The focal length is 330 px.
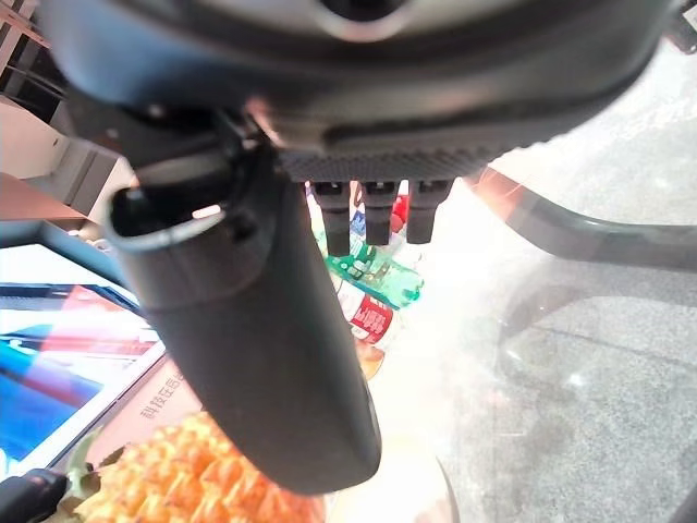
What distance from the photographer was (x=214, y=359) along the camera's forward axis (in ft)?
0.218

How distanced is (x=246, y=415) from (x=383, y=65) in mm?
75

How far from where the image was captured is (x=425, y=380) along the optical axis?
383 millimetres

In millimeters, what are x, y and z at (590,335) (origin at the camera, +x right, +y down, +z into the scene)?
(188, 48, 253)

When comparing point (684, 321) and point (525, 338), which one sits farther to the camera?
point (525, 338)

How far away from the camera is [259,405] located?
0.075 meters

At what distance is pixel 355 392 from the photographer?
91 mm

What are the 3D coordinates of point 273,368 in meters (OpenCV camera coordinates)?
(-0.016, 0.020, 0.070)

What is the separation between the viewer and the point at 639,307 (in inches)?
9.13

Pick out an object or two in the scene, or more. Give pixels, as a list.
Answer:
- pineapple [195,479]

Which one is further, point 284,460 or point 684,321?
point 684,321

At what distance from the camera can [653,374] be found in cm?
20.0

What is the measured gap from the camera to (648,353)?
0.209 m

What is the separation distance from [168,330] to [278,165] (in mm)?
37

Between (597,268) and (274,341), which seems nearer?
(274,341)

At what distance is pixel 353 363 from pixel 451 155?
5.8 centimetres

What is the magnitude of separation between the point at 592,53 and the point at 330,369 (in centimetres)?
7.5

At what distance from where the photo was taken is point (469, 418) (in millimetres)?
295
